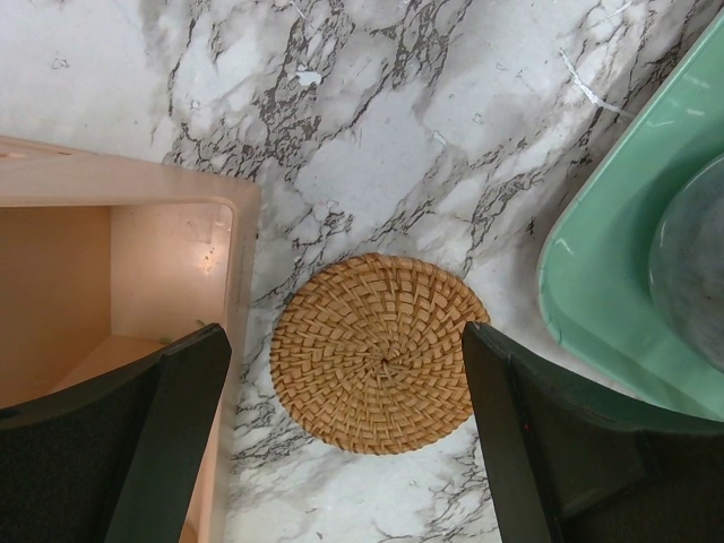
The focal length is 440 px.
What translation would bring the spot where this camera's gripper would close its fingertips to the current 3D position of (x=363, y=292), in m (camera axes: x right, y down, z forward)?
(0.006, -0.012, 0.050)

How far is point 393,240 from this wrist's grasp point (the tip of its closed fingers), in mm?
62

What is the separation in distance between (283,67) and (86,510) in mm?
155

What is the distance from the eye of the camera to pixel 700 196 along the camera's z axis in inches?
6.19

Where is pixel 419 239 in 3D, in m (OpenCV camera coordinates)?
(0.023, -0.017, 0.197)

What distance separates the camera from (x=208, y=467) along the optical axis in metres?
0.18

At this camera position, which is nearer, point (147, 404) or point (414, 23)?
point (147, 404)

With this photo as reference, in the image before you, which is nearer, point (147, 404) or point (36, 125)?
point (147, 404)

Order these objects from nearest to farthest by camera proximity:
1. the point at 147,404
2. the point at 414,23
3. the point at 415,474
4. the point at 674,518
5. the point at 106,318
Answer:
1. the point at 674,518
2. the point at 147,404
3. the point at 414,23
4. the point at 106,318
5. the point at 415,474

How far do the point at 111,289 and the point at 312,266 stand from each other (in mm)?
90

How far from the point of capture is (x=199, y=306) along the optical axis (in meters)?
0.20

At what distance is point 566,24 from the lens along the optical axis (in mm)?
169

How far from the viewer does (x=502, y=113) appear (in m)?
0.18

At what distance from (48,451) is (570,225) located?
0.634ft

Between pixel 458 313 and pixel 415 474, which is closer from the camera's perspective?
pixel 458 313

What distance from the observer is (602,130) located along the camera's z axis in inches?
7.21

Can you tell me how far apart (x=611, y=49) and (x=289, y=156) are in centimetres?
13.5

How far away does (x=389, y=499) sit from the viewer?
9.74 inches

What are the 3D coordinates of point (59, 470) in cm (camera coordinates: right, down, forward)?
(-4.7, 2.9, 6.7)

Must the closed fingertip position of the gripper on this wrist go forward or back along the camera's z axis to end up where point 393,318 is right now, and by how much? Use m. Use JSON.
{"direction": "forward", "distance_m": 0.054}

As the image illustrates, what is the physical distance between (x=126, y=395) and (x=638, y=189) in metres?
0.20

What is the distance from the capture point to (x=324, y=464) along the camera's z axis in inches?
9.34

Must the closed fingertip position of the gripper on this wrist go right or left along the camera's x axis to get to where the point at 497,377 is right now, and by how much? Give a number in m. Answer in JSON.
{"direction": "right", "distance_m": 0.041}

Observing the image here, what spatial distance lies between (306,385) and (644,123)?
0.18 m

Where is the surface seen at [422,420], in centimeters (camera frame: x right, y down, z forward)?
(2.8, 7.2, 22.3)

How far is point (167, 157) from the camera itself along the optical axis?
0.18 m

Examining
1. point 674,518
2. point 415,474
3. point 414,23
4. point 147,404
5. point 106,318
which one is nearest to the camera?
point 674,518
